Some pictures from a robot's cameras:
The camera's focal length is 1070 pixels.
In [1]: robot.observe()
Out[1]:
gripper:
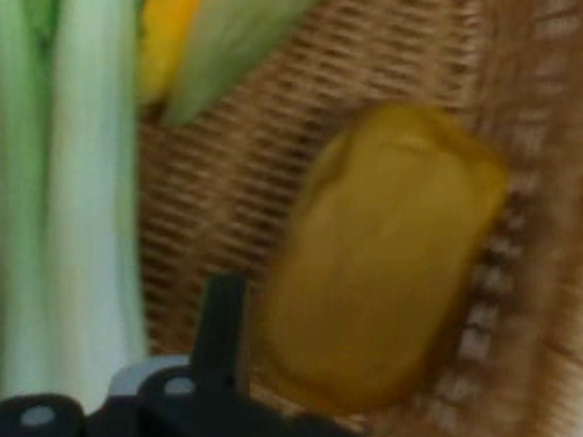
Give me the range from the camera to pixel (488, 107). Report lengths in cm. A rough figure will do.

approximately 34 centimetres

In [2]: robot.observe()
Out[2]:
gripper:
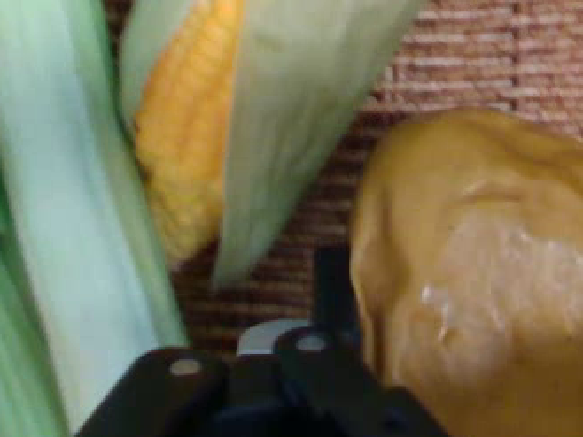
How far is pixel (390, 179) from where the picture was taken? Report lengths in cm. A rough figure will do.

approximately 17 centimetres

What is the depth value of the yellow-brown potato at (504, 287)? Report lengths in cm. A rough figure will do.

approximately 16 centimetres

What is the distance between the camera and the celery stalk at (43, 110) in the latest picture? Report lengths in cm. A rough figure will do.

approximately 19 centimetres

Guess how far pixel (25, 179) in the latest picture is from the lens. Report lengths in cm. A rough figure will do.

approximately 19 centimetres

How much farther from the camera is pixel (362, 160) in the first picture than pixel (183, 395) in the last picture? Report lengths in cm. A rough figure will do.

16 centimetres

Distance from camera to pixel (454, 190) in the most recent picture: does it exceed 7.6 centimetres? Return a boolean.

true

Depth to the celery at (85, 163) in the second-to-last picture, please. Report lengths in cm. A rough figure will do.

approximately 31 centimetres

